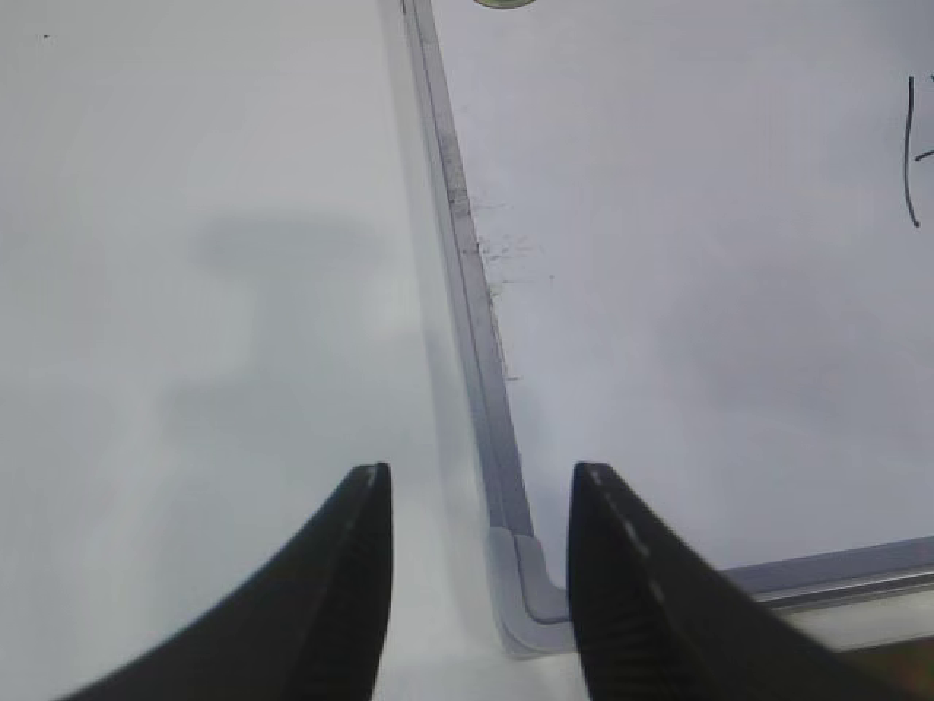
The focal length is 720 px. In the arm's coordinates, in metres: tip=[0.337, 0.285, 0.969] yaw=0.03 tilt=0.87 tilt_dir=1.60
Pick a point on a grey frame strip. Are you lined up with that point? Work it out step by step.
Grey frame strip: at (838, 577)
Spot straight below the gripper: (473, 645)
Offset right in the image ~ 0.141 m
Offset up in the image ~ 0.025 m
Image right, in the arm's axes = (cos(yaw), sin(yaw)) = (cos(0.03), sin(0.03)) = (1.000, 0.030)
Image up, in the arm's axes = (-sin(yaw), cos(yaw)) = (-0.030, 1.000)
Move = offset right * image right + offset up * image up = 0.141 * (1.000, 0.030) + 0.025 * (-0.030, 1.000) = (0.140, 0.029) m
Target = tip + move = (0.337, 0.285) + (0.140, 0.029) = (0.477, 0.314) m
Distance to move = sqrt(0.140**2 + 0.029**2) = 0.143 m
Lined up (within 0.02 m)? 0.143 >= 0.02, so no
